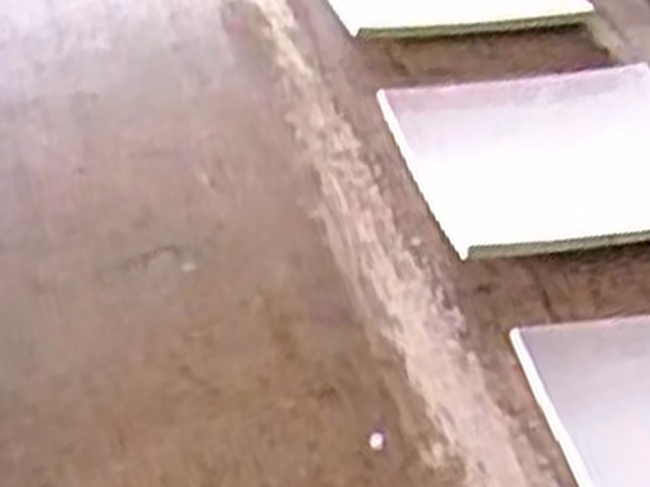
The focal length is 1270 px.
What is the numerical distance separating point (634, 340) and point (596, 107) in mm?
256

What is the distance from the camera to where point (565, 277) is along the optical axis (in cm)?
101.5

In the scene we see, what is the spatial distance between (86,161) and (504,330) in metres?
0.37

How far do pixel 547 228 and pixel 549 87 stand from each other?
6.43 inches

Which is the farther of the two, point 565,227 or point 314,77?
point 314,77

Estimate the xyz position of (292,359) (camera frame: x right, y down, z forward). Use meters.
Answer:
(-0.023, 0.084, 0.917)

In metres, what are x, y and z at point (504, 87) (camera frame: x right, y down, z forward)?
(0.159, -0.138, 1.129)

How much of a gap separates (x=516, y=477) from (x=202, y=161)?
376mm

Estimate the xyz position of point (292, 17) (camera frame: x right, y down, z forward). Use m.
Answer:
(-0.032, -0.225, 1.252)

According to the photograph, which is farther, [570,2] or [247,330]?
[570,2]

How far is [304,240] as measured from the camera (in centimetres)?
100.8

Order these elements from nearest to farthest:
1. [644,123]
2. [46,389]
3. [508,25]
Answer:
[46,389], [644,123], [508,25]

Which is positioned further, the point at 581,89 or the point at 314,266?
the point at 581,89

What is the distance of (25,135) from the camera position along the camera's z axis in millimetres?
1066

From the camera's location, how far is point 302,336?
93.6cm

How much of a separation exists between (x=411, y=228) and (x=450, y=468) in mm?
235

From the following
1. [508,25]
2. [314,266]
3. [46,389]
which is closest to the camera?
[46,389]

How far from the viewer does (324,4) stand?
128.6 cm

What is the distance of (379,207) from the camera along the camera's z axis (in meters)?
1.05

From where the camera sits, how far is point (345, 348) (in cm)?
93.4

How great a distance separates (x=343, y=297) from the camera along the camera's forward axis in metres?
0.97

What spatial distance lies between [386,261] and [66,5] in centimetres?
43.6

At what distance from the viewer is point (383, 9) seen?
1266 mm
